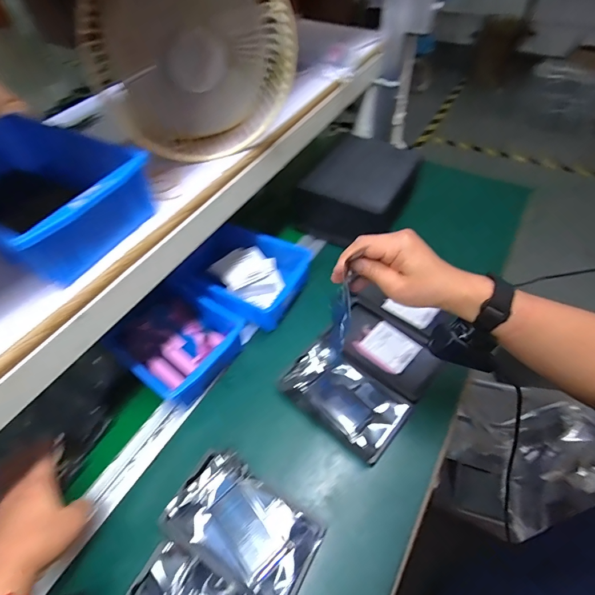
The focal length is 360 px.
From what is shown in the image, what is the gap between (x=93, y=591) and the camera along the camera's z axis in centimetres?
35.8

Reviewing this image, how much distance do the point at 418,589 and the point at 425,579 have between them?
0.013 m

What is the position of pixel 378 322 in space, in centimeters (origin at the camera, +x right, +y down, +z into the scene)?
(12.3, 3.8, 54.8)

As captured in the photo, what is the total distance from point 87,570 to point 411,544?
1.093ft

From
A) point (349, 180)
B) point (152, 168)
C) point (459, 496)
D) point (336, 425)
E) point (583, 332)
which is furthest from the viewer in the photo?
point (459, 496)

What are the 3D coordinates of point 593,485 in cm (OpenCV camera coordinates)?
(51.0, 32.4, 62.5)

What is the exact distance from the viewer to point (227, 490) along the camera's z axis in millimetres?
410

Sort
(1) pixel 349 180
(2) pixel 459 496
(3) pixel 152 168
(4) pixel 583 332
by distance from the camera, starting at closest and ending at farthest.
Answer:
(4) pixel 583 332 < (3) pixel 152 168 < (1) pixel 349 180 < (2) pixel 459 496

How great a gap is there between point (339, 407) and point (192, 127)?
1.424 feet

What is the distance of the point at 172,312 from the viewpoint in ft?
1.743

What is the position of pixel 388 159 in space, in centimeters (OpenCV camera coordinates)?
(16.4, -25.0, 65.7)

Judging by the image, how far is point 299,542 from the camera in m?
0.379

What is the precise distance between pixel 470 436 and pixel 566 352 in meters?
0.538

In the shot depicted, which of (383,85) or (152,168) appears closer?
(152,168)

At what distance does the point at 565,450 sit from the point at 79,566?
2.534 ft

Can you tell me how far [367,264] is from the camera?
14.78 inches

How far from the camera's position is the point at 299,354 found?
52.2 cm

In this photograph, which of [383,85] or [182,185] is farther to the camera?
[383,85]

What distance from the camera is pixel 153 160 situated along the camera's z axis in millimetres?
401

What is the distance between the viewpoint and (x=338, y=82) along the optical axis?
21.37 inches

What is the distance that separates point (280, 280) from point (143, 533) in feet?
1.222

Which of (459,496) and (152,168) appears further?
(459,496)

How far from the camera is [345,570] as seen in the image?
14.47 inches
